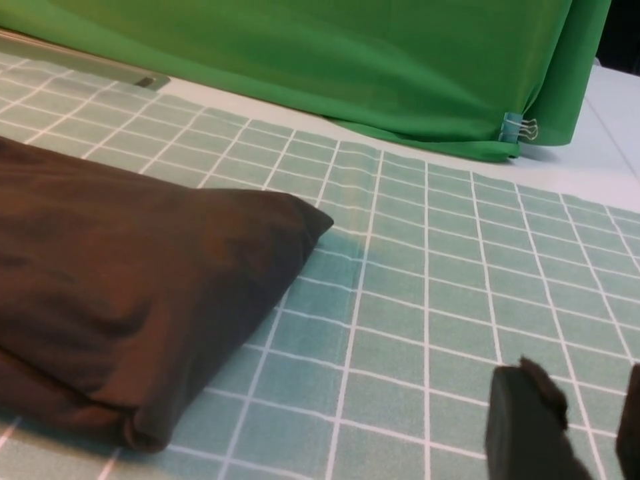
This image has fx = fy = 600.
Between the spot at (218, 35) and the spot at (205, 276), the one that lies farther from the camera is the spot at (218, 35).
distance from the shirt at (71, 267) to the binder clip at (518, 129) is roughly 20.2 inches
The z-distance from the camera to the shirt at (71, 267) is 12.5 inches.
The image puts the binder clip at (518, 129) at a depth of 26.3 inches.
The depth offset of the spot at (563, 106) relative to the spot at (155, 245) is 12.7 inches.
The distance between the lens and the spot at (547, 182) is 25.9 inches.
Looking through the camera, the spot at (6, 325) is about 11.2 inches away.
